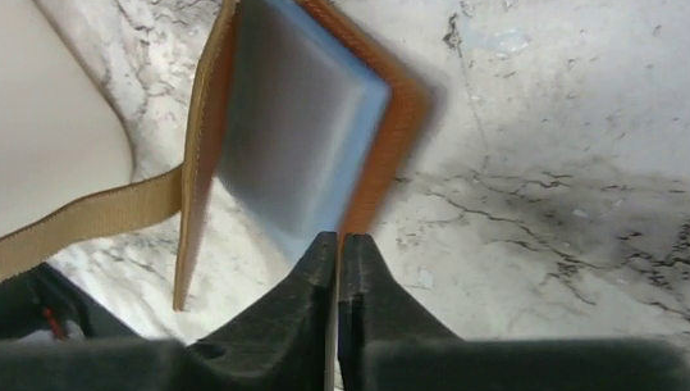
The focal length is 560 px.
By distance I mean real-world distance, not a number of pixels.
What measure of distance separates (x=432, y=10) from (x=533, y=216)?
0.063 metres

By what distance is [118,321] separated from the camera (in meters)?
0.445

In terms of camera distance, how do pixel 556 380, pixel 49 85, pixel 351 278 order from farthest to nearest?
pixel 49 85 → pixel 351 278 → pixel 556 380

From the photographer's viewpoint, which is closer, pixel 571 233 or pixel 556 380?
pixel 556 380

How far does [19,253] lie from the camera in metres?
0.152

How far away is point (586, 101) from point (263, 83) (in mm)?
103

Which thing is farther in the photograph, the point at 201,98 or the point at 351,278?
the point at 201,98

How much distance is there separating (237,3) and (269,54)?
22 mm

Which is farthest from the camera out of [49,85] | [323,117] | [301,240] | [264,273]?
[49,85]

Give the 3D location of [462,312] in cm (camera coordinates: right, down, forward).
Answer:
(4.0, 3.9, 18.6)

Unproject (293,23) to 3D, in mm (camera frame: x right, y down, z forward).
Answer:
(-15, -52, 168)

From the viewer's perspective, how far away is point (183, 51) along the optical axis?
0.239 metres

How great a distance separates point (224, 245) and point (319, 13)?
148mm

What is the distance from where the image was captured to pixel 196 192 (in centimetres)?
18.6

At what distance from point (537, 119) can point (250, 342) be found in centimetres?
9.8

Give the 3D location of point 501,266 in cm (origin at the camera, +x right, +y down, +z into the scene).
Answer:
(4.8, 2.1, 16.8)

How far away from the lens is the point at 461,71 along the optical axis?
0.151 meters

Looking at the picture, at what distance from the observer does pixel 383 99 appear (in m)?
0.160

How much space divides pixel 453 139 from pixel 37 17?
10.42 inches

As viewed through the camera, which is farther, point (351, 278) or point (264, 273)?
point (264, 273)

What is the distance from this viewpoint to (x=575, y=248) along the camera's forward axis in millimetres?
148

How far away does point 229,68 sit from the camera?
0.622ft

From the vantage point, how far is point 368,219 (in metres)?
0.196
